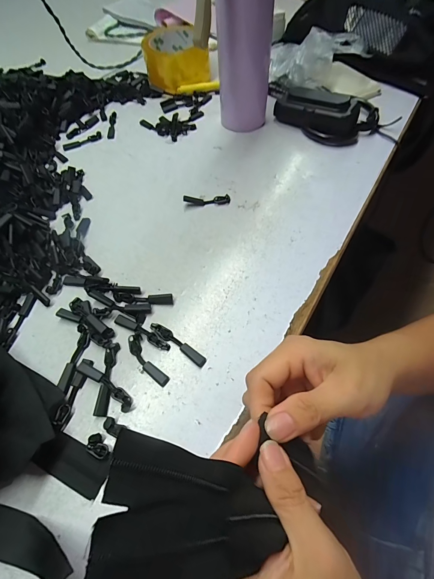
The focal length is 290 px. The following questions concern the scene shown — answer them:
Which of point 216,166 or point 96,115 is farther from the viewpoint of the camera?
point 96,115

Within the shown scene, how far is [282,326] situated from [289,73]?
0.393 meters

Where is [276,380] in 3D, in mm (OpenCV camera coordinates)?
(37, 57, 184)

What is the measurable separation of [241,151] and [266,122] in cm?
7.2

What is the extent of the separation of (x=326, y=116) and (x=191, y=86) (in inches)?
8.66

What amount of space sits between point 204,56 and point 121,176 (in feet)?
0.868

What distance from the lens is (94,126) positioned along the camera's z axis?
43.7 cm

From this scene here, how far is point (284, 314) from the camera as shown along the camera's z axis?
0.268 metres

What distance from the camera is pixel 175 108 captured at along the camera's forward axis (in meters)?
0.447

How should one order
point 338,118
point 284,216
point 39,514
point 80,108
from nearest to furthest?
point 39,514, point 284,216, point 338,118, point 80,108

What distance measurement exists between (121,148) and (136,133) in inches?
1.39

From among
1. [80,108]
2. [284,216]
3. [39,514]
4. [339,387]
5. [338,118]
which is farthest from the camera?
[80,108]

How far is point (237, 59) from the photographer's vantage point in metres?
0.355

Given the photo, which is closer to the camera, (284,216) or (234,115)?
(284,216)

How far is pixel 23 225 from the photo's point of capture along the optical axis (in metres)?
0.312

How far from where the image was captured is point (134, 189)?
0.365m

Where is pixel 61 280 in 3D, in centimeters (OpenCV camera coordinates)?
(-15.9, -0.9, 29.7)

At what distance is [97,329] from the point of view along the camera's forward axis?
25.9 cm

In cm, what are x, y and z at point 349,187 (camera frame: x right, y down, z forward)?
(15.7, -12.1, 34.4)

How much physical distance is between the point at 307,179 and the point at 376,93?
0.218 metres

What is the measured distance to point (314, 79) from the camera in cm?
42.4

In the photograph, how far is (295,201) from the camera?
339 millimetres

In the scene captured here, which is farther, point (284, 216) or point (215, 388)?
point (284, 216)
